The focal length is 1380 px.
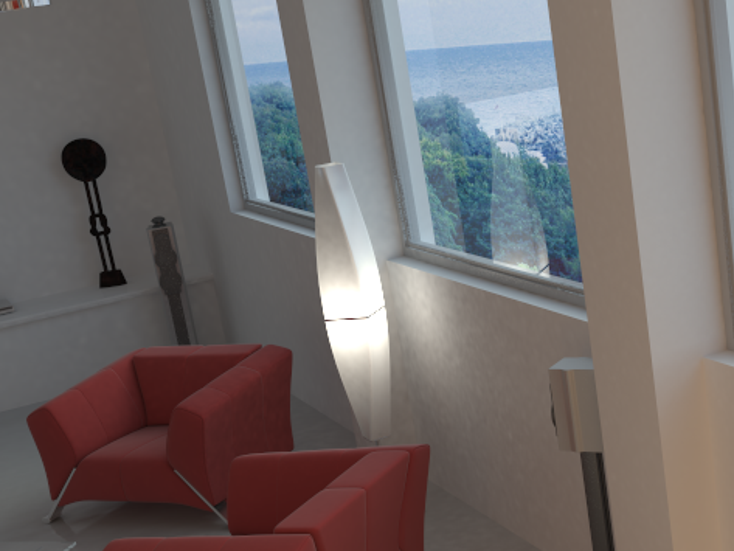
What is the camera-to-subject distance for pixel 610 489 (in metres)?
4.97

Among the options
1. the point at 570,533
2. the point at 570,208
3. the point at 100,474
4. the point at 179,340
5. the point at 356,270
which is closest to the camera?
the point at 570,208

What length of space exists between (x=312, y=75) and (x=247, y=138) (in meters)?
2.52

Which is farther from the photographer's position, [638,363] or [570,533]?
[570,533]

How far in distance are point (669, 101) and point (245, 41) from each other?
493 centimetres

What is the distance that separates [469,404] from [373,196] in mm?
1233

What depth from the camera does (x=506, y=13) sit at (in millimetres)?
5620

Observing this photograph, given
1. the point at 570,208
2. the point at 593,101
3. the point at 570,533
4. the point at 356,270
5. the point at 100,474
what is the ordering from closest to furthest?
the point at 593,101
the point at 570,208
the point at 570,533
the point at 356,270
the point at 100,474

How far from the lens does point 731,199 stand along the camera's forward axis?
14.6 feet

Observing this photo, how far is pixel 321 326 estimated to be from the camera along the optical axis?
27.6 feet

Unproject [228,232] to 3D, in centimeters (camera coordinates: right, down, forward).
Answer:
(-97, -30, 990)

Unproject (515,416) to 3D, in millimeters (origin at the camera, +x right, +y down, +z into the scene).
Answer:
(663, 629, 6088)

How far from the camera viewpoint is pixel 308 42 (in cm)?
689

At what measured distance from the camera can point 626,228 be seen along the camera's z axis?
176 inches

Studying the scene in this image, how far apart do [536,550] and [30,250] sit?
5.83 metres

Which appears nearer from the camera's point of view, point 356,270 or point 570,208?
point 570,208

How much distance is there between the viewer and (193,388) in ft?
25.5

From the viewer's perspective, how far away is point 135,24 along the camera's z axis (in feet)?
35.6

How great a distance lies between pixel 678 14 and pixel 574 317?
1.42m

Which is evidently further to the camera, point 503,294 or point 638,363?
point 503,294

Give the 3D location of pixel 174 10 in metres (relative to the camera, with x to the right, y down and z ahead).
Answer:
(-1.31, -1.82, 9.84)

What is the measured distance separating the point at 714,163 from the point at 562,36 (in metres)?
0.66

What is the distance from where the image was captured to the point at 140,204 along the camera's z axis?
36.2 ft
